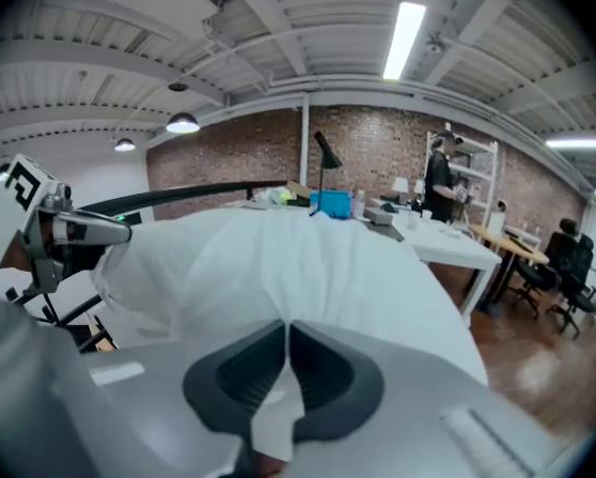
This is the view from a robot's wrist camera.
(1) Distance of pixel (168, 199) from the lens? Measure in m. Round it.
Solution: Pixel (168, 199) sits about 0.76 metres away.
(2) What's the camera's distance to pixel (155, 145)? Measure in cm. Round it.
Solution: Somewhere near 368 centimetres.
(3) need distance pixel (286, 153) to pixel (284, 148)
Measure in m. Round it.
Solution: It's about 0.11 metres.
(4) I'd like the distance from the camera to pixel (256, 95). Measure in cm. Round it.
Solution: Pixel (256, 95) sits about 263 centimetres away.
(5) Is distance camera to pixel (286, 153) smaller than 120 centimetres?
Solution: No
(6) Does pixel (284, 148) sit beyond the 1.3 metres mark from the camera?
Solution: Yes
